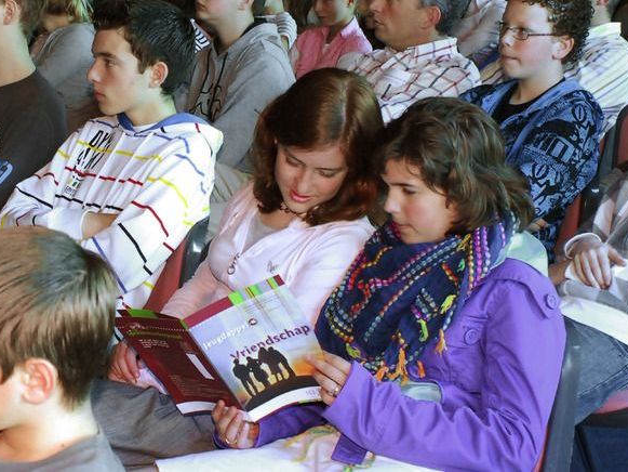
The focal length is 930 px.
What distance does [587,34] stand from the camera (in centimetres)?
264

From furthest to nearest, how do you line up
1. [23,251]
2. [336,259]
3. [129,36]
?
[129,36]
[336,259]
[23,251]

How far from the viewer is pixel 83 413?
1.34 metres

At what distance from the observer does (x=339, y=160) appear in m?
1.87

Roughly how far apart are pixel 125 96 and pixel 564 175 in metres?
1.16

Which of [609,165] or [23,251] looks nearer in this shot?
[23,251]

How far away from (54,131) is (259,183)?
3.36 feet

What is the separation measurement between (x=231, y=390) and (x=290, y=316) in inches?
7.0

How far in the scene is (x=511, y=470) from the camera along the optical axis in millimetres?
1472

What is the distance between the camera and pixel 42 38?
13.6ft

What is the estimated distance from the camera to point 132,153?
2333 millimetres

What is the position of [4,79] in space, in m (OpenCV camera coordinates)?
(-0.96, -0.48, 2.88)

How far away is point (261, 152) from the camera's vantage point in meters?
2.06

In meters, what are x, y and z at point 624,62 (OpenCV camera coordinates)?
(0.96, -0.54, 2.86)

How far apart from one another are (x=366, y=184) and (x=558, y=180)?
72cm

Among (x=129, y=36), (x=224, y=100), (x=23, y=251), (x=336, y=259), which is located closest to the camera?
(x=23, y=251)

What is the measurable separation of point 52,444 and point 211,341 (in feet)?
0.99

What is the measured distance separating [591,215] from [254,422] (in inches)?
48.1

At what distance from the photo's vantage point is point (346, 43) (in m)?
3.82

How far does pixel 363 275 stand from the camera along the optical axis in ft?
5.75

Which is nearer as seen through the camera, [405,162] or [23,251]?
[23,251]

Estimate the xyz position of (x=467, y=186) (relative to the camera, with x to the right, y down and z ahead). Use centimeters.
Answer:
(27, -9, 161)
